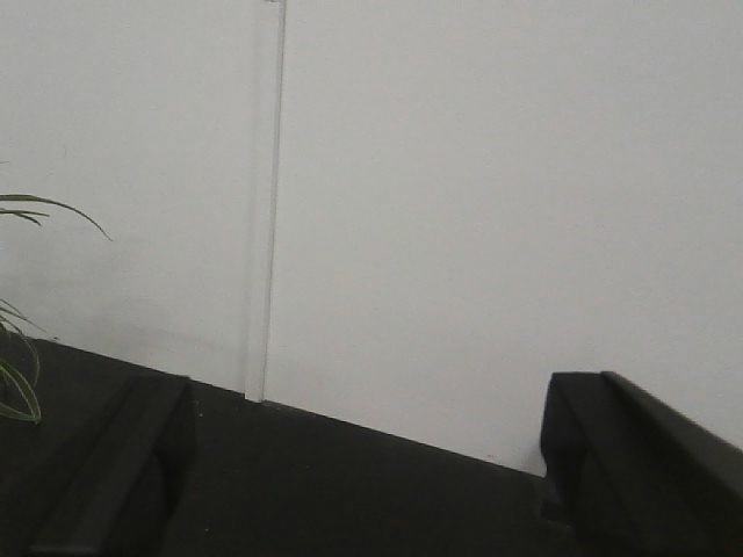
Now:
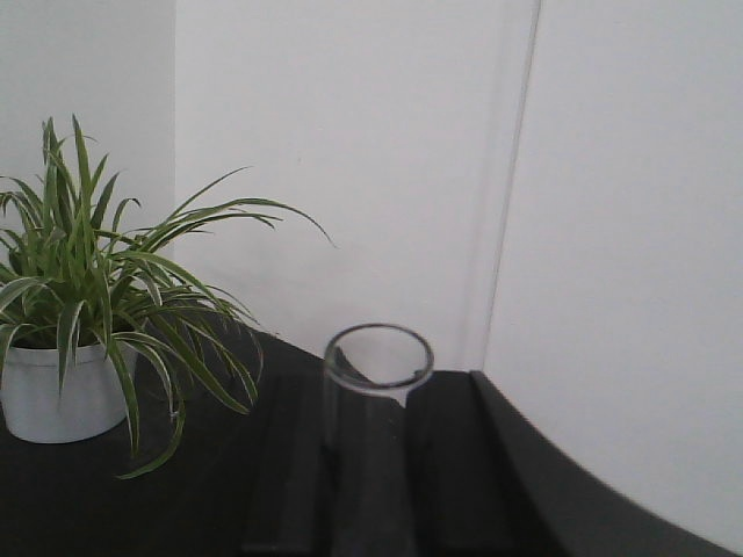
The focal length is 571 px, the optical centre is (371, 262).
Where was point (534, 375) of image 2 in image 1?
[310, 339]
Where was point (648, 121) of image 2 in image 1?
[378, 117]
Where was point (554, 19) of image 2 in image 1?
[298, 27]
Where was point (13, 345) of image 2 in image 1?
out of view
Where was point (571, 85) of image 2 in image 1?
[318, 85]
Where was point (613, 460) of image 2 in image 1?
[376, 400]
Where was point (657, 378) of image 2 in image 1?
[402, 327]
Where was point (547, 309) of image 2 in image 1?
[315, 280]
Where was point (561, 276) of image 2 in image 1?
[324, 251]
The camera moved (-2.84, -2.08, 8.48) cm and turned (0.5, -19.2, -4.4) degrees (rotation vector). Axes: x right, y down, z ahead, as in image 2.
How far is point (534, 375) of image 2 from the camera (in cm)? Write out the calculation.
Match in image 1: (310, 339)
Lens distortion: small
With the camera's turn undone = (310, 339) rotated by (-0.5, 19.2, 4.4) degrees = (498, 348)
Shift in x = 498 - 534 = -36 px
Pixels from centre = 498 - 371 = 127 px
Depth = (focal length · move right - pixels from centre · move ahead) / shift = (571 · (-2.84) - 127 · 8.48) / (-36) = (-1621.64 - 1076.96) / (-36) = -2698.6 / (-36) = 75.0 cm
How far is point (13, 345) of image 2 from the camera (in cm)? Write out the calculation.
Match in image 1: out of view, so can't triangulate
Estimated depth ≈ 64.0 cm
